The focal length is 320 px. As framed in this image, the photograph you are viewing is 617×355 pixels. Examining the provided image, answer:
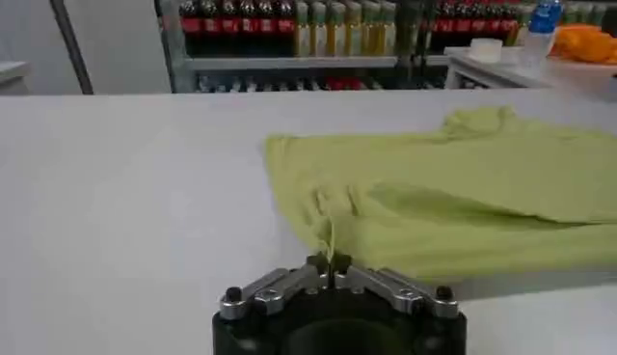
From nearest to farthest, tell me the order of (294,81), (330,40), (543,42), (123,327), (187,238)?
1. (123,327)
2. (187,238)
3. (543,42)
4. (330,40)
5. (294,81)

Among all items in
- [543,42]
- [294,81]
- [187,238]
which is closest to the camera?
[187,238]

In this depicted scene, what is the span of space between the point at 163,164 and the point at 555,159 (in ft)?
1.624

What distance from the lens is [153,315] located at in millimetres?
226

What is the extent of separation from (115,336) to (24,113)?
1.695 ft

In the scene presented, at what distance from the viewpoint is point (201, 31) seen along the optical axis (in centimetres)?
119.3

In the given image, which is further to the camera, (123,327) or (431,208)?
(431,208)

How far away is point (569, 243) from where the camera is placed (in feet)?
0.854

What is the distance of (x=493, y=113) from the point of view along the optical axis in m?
0.524

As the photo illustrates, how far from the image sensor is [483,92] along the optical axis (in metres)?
0.665

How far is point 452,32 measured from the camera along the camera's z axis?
4.409 ft

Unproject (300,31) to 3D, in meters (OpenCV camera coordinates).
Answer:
(-0.025, -0.572, 1.236)

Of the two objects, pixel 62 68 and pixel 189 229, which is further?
pixel 62 68

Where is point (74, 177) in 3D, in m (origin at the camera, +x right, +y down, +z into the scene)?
(-0.275, -0.001, 0.374)

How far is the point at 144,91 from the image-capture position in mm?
1839

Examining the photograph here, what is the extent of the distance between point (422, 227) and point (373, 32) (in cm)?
120.2

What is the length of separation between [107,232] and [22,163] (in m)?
0.209

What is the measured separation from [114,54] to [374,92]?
167.5 centimetres

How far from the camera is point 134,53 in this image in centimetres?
173.4

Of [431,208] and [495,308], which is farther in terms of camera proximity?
[431,208]

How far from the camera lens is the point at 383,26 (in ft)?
4.200

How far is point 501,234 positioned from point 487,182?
0.103 metres

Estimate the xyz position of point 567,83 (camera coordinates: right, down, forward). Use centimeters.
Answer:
(62.9, -22.8, 76.1)
